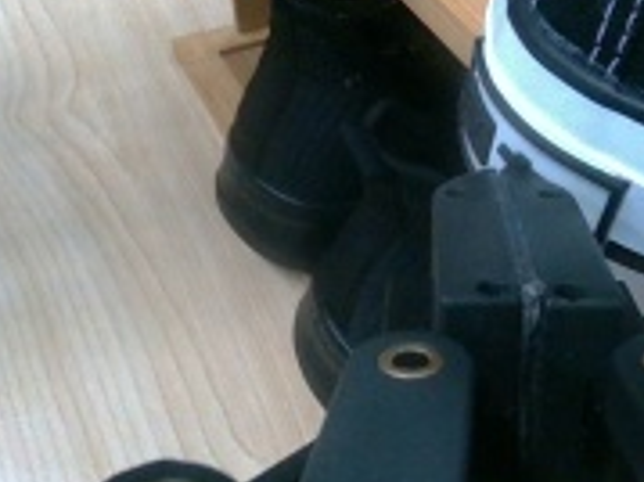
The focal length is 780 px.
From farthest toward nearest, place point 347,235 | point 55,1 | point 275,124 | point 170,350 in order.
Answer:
point 55,1 > point 170,350 > point 275,124 > point 347,235

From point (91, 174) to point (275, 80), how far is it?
0.459 ft

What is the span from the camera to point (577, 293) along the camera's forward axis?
80 millimetres

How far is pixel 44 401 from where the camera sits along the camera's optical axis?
1.043ft

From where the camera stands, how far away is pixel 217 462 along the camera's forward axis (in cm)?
30.0

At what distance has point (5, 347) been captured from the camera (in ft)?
1.094

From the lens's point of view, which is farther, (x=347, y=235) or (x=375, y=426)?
(x=347, y=235)

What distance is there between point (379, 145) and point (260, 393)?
0.137 metres

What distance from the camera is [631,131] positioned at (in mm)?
97

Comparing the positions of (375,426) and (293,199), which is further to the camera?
(293,199)

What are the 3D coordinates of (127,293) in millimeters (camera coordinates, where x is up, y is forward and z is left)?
(-22, 349, 82)

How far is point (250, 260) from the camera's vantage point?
0.359 meters

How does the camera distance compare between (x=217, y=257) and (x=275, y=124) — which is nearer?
(x=275, y=124)

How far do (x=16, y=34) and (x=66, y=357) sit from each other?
22.3 centimetres

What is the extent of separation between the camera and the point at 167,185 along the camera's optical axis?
388 mm

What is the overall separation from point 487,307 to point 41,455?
0.864ft

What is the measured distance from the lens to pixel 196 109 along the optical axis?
1.387 feet

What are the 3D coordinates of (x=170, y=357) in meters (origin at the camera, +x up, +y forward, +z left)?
(-0.047, 0.329, 0.060)

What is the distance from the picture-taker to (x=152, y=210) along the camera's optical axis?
378 millimetres

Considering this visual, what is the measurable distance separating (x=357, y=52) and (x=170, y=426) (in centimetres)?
15.7

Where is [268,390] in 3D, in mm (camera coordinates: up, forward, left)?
(-59, 318, 20)

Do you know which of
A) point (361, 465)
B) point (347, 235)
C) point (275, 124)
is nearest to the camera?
point (361, 465)

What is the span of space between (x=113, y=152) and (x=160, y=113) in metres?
0.035
